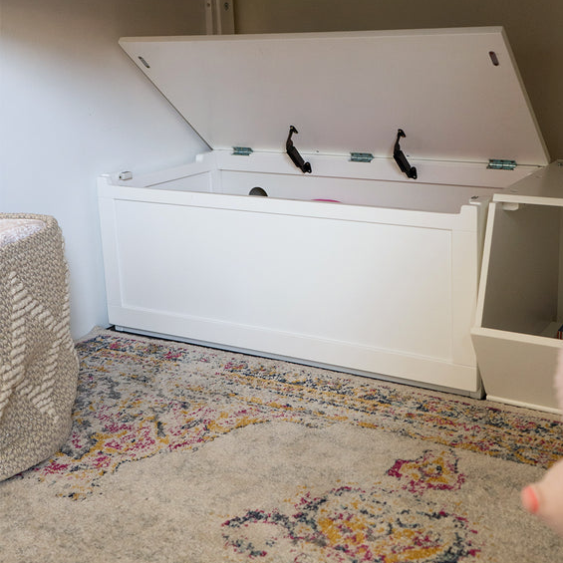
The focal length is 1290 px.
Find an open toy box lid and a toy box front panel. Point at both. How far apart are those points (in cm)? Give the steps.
Open toy box lid: pixel (350, 92), depth ≈ 270.0 cm
Toy box front panel: pixel (299, 279), depth ≈ 264.6 cm
Gap across the image ≈ 40.4 cm
Depth gap = 270.0 - 264.6 = 5.4 cm
Distance = sqrt(gap across the image^2 + depth gap^2) = sqrt(40.4^2 + 5.4^2) = 40.8 cm
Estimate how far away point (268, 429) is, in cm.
239.5
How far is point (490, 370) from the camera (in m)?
2.43
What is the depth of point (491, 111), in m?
2.57
